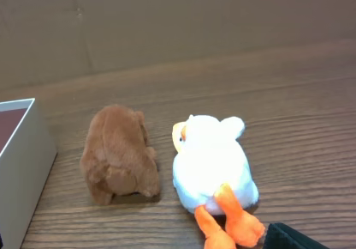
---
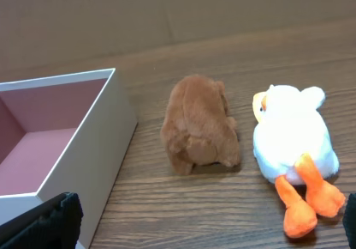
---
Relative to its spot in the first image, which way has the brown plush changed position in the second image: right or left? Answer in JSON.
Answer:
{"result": "right"}
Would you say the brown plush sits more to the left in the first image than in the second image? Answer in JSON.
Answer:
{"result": "yes"}
